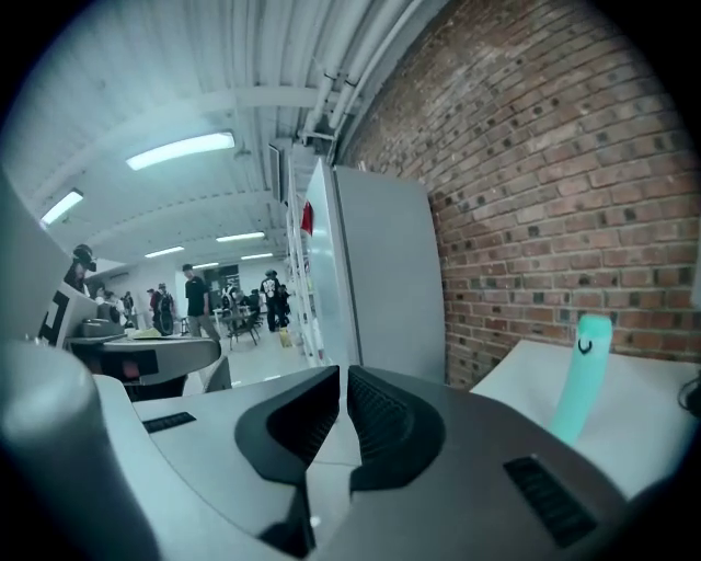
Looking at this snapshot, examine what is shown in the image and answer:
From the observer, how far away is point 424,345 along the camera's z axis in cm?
69.4

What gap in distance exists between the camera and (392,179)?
65.4 cm

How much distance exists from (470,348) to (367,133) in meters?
1.77

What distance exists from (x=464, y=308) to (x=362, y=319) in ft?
1.75

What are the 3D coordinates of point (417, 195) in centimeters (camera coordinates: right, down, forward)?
(33.3, -42.5, 70.8)

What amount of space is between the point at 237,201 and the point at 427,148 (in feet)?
10.47

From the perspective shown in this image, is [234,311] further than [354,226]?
Yes

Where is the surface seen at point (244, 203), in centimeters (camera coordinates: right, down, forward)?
(-196.7, -153.0, 266.0)

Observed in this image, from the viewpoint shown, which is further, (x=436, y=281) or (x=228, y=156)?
(x=228, y=156)

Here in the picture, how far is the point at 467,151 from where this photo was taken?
20.71 inches

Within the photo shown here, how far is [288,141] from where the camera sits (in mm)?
1484

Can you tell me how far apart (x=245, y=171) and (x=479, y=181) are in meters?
2.79

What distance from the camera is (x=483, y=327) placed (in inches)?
24.28

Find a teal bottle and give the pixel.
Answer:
(581, 377)

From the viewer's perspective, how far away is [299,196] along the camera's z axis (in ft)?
3.35

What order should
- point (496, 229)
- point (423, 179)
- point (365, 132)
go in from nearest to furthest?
point (496, 229), point (423, 179), point (365, 132)

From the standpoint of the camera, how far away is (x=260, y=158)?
1.78 m

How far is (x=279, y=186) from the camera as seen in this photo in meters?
2.13
